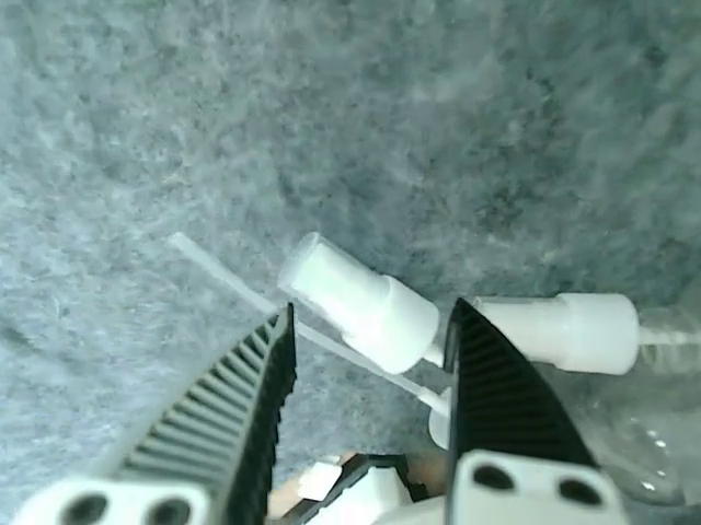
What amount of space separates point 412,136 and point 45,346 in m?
0.122

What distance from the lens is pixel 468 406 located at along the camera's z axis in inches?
3.61

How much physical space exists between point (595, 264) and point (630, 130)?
3.8 centimetres

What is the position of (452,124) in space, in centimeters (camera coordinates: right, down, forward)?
(2.5, -3.4, 11.9)

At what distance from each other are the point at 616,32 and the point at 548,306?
2.66 inches

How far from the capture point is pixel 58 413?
0.528ft

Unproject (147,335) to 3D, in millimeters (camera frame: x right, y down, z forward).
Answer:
(-60, 21, 147)

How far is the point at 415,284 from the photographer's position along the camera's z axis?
0.143 meters

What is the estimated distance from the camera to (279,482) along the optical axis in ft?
0.606

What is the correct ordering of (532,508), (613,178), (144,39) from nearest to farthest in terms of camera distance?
(532,508) < (144,39) < (613,178)

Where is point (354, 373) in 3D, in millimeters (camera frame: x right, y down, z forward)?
(2, 35, 158)

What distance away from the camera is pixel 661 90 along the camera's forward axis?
0.117 meters

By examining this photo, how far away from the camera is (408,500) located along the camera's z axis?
0.169 meters

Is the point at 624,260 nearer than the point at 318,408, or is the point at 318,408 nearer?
the point at 624,260

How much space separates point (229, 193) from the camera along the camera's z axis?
0.412ft

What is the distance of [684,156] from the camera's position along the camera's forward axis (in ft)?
0.414

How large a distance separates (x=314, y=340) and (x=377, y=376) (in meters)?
0.025

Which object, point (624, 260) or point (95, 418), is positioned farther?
point (95, 418)

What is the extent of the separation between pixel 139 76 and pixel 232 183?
3.1 centimetres

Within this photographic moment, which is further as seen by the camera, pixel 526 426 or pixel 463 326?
pixel 463 326

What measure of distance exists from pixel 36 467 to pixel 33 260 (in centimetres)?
8.7

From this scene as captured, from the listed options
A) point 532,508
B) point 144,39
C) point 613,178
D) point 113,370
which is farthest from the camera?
point 113,370

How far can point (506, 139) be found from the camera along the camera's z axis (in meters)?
0.122
